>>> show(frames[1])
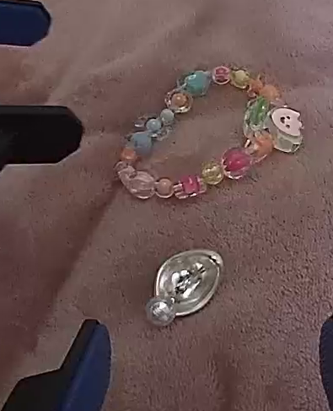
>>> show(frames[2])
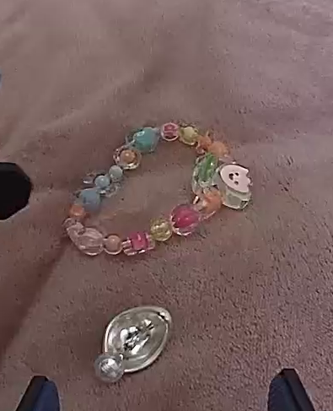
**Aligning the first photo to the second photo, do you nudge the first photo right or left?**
left

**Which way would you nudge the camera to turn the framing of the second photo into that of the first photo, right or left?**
left

